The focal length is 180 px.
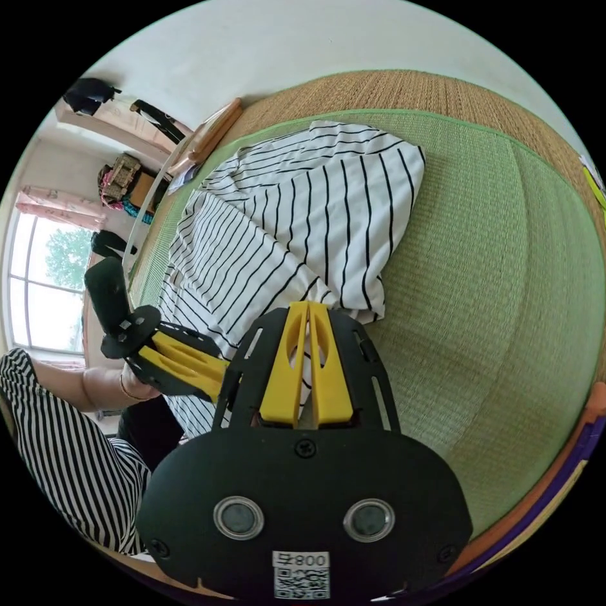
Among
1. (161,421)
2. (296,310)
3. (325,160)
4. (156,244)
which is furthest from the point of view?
(156,244)

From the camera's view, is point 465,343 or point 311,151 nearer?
point 465,343

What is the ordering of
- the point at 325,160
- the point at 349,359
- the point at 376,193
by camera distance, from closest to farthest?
the point at 349,359, the point at 376,193, the point at 325,160

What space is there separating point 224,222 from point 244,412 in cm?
37.0

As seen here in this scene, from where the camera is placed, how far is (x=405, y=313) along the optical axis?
0.17 meters

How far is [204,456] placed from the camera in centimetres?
3.8

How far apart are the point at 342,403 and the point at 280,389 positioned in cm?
2.4

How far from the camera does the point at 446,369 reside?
0.439ft

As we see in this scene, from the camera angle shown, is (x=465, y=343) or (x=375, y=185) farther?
(x=375, y=185)

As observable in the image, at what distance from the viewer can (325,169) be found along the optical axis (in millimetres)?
230

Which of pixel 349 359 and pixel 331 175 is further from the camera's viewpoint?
pixel 331 175

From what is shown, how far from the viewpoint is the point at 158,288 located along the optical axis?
0.51 metres

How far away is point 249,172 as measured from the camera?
13.17 inches

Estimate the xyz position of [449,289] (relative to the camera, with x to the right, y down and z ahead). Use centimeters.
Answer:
(14.4, -1.4, 14.5)

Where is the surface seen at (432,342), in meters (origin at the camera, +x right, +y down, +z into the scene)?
(0.126, 0.037, 0.146)

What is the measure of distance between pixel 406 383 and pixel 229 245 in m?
0.34

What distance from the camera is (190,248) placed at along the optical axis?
1.304 ft

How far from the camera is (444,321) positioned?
0.14 meters

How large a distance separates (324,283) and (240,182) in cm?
33.0

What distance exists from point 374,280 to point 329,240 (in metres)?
0.08

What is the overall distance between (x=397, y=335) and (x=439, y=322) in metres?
0.04

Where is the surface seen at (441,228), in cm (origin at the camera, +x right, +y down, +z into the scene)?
(15.0, -8.3, 15.4)

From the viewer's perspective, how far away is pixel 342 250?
201mm
